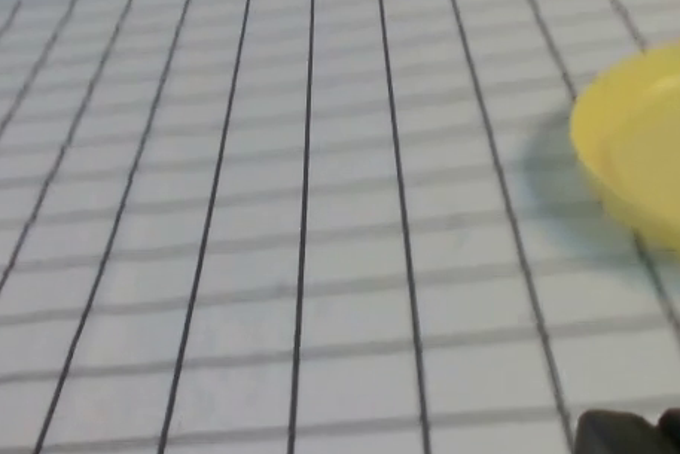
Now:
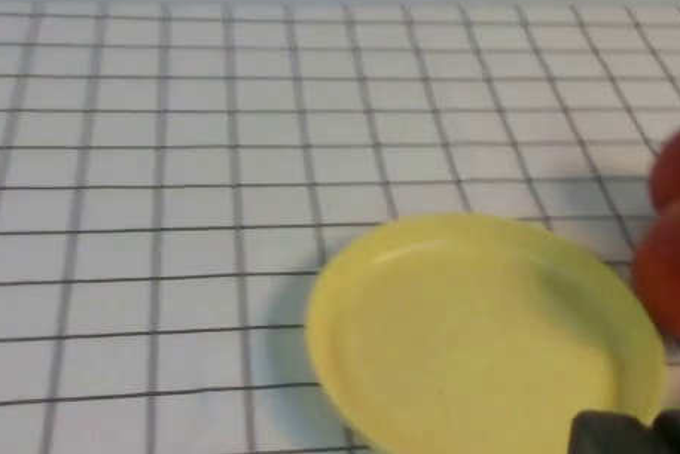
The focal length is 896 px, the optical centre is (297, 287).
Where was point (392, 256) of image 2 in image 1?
[658, 89]
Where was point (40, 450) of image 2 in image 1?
[298, 273]
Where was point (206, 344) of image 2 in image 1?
[457, 182]
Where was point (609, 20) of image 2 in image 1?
out of view
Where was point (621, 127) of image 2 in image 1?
out of view
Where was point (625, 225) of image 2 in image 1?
out of view
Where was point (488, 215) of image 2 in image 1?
out of view
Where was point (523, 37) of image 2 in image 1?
out of view
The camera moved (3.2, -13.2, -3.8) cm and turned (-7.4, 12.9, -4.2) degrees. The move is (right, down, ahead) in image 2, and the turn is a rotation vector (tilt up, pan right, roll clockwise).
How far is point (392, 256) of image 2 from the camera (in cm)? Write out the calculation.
In image 1: (658, 89)
Lens distortion: small
Without the rotation = (658, 89) rotated by (7.4, -12.9, 4.2) degrees = (465, 0)
Parallax in y = 0 − 256 = -256 px
Pixels from centre = 0 − 287 = -287 px
Depth = (focal length × move down − pixels from centre × move ahead) / parallax = (896 × (-13.2) − (-287) × (-3.8)) / (-256) = (-11827.2 − 1090.6) / (-256) = -12917.8 / (-256) = 50.5 cm
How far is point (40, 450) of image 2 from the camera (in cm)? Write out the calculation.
In image 1: (298, 273)
Lens distortion: small
Without the rotation = (298, 273) rotated by (7.4, -12.9, 4.2) degrees = (97, 147)
Parallax in y = 147 − 450 = -303 px
Pixels from centre = 147 − 287 = -140 px
Depth = (focal length × move down − pixels from centre × move ahead) / parallax = (896 × (-13.2) − (-140) × (-3.8)) / (-303) = (-11827.2 − 532) / (-303) = -12359.2 / (-303) = 40.8 cm
